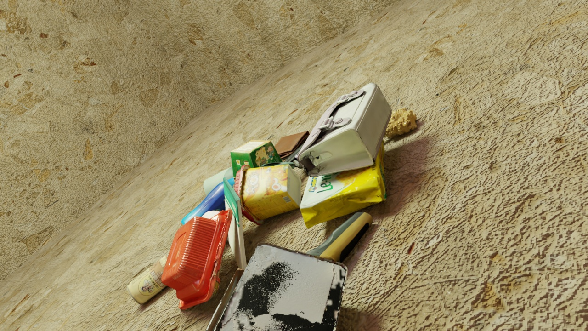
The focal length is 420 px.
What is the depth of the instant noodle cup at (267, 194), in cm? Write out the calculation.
Edge pixels: (234, 188), (301, 188)
Physical size ≈ 14.7 cm
Size in pixels = 301 - 234 = 67 px
Distance = focal length * physical size / size in pixels = 420 * 14.7 / 67 = 92.1 cm
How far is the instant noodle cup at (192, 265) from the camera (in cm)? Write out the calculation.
Edge pixels: (203, 217), (184, 309)
Physical size ≈ 18.3 cm
Size in pixels = sqrt((203 - 184)^2 + (309 - 217)^2) = 94 px
Distance = focal length * physical size / size in pixels = 420 * 18.3 / 94 = 81.8 cm
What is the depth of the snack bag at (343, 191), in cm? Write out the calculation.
Edge pixels: (300, 210), (384, 171)
Physical size ≈ 18.0 cm
Size in pixels = sqrt((384 - 300)^2 + (210 - 171)^2) = 93 px
Distance = focal length * physical size / size in pixels = 420 * 18.0 / 93 = 81.3 cm
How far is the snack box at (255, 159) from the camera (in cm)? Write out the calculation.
Edge pixels: (231, 162), (275, 148)
Physical size ≈ 11.8 cm
Size in pixels = sqrt((275 - 231)^2 + (162 - 148)^2) = 46 px
Distance = focal length * physical size / size in pixels = 420 * 11.8 / 46 = 107.7 cm
